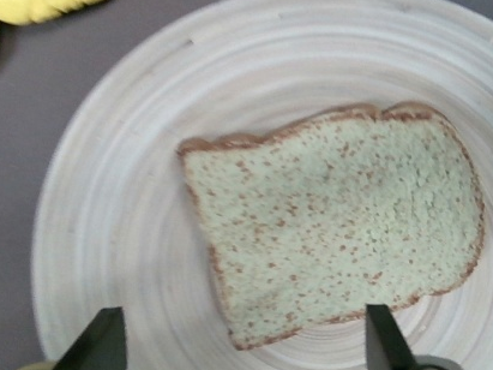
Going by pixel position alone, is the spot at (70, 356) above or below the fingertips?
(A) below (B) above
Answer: (A) below
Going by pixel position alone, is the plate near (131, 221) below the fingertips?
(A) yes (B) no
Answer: (B) no
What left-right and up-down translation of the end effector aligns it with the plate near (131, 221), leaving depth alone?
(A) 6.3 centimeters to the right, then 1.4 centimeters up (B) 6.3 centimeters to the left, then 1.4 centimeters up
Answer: (B) 6.3 centimeters to the left, then 1.4 centimeters up
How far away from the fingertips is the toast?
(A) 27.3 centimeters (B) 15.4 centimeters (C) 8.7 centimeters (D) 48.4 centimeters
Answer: (C) 8.7 centimeters
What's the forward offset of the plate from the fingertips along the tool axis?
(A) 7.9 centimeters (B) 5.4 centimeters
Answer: (A) 7.9 centimeters
